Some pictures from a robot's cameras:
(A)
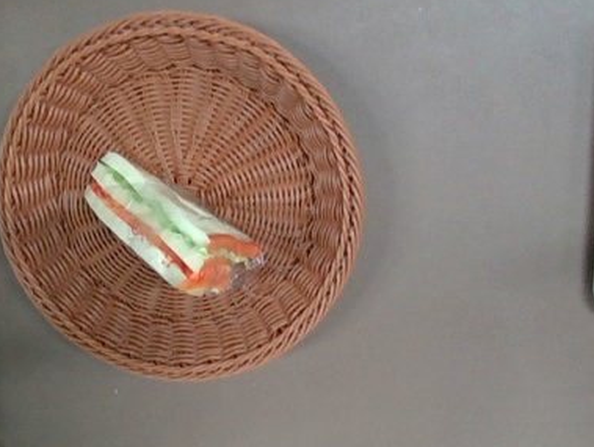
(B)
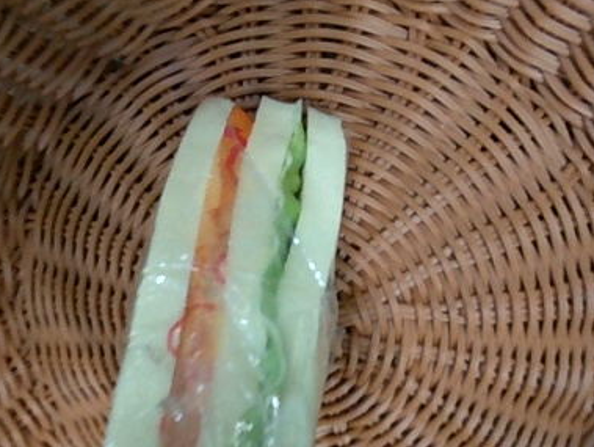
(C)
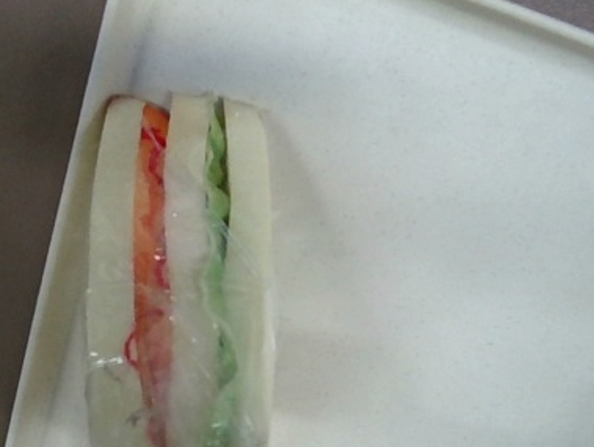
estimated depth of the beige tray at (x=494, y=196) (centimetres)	20.2
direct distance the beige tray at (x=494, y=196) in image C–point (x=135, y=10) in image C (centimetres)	12.5
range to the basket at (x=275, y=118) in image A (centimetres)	49.5
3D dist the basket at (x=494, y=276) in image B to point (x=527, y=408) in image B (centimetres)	4.9
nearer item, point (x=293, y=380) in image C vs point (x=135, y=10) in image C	point (x=135, y=10) in image C
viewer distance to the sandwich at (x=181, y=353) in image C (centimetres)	12.8
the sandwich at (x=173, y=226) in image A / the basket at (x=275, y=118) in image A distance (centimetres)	12.0
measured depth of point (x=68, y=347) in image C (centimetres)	21.1
